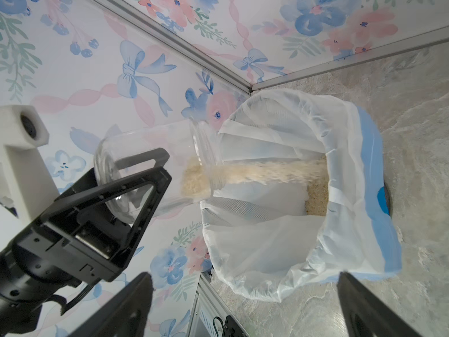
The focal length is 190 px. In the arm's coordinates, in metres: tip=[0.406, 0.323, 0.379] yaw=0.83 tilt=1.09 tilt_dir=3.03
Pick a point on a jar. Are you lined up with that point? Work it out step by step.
Jar: pixel (121, 157)
Spot straight below the gripper: (410, 257)
Gap right in the image ≈ -0.119 m
Gap up in the image ≈ 0.086 m
Image right, in the arm's axes = (cos(yaw), sin(yaw)) = (cos(0.83), sin(0.83)) = (0.675, 0.738)
Image up, in the arm's axes = (-sin(yaw), cos(yaw)) = (-0.738, 0.675)
Move = gap right * image right + gap up * image up = -0.119 * (0.675, 0.738) + 0.086 * (-0.738, 0.675) = (-0.144, -0.030) m
Goal = tip + move = (0.406, 0.323) + (-0.144, -0.030) = (0.262, 0.293) m
Length of the move = sqrt((-0.144)^2 + (-0.030)^2) = 0.147 m
Lined up (within 0.02 m)? 0.147 >= 0.02, so no
